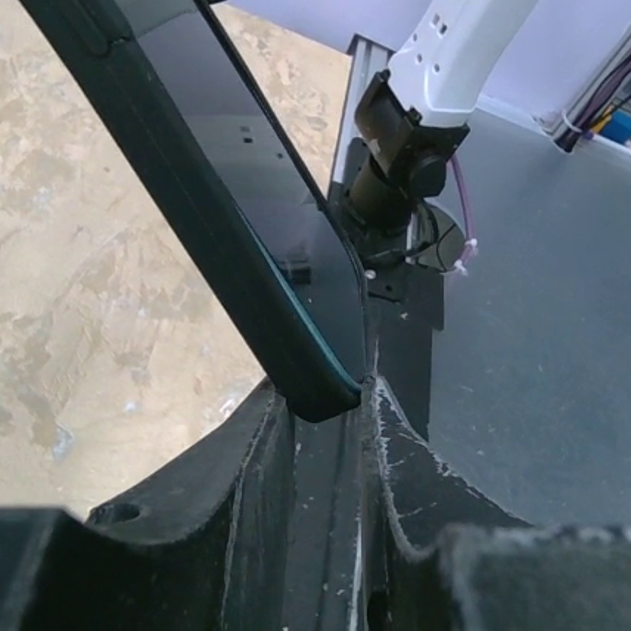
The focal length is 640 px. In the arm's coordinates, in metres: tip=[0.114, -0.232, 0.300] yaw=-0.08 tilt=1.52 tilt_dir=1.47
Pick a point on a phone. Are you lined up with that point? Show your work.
Phone: at (86, 8)
Going straight down, the gripper lands at: (325, 386)
Error right in the image ≈ -0.061 m
Error up in the image ≈ 0.020 m
Image right, in the arm's axes = (cos(yaw), sin(yaw)) = (cos(-0.08), sin(-0.08)) = (0.997, -0.080)
Image up, in the arm's axes = (-sin(yaw), cos(yaw)) = (0.080, 0.997)
Move = error right × image right + error up × image up = -0.061 × (0.997, -0.080) + 0.020 × (0.080, 0.997) = (-0.059, 0.025) m
New position = tip + move = (0.114, -0.232) + (-0.059, 0.025) = (0.055, -0.207) m
Distance to move = √((-0.059)² + 0.025²) = 0.064 m
Lined up (within 0.02 m)? 0.064 ≥ 0.02, so no
